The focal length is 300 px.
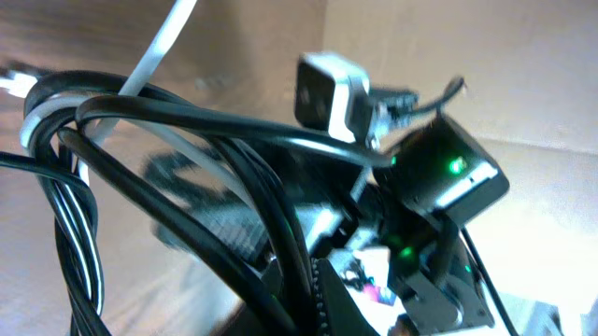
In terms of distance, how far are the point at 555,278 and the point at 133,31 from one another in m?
1.039

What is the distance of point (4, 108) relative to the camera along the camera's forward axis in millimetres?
178

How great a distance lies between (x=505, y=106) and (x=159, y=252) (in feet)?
2.556

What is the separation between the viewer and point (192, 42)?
1.053ft

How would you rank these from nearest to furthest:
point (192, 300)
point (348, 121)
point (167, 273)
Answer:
point (348, 121)
point (167, 273)
point (192, 300)

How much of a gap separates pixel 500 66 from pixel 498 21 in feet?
0.317

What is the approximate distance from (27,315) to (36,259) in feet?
0.131

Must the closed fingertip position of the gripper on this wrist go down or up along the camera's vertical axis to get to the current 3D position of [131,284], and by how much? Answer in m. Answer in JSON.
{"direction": "down", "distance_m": 0.082}

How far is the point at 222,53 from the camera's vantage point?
379 mm

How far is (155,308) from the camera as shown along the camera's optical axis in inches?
13.62

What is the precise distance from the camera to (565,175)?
0.710 meters

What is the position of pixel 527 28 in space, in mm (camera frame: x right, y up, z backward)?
(491, 304, -652)

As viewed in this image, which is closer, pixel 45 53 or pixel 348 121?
pixel 348 121

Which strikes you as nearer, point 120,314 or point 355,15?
point 120,314

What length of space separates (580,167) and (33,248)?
96.6cm

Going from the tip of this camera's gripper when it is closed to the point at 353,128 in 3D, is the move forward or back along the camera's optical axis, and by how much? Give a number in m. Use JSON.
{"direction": "forward", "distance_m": 0.071}

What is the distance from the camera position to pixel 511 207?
2.523 feet

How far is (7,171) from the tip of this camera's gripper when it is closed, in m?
0.203

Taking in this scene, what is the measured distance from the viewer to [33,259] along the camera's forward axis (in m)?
0.209

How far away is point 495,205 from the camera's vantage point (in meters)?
0.779

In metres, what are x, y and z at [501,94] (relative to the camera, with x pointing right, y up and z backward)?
(0.470, 0.173, -0.706)

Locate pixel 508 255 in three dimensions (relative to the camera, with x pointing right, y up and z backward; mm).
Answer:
(556, -233, -805)

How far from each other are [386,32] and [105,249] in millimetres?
740

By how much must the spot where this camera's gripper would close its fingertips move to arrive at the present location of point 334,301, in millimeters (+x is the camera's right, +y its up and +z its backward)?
(8, 4, 29)

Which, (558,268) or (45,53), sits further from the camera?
(558,268)

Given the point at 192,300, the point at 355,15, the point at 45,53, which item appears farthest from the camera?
the point at 355,15

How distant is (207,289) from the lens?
0.456 m
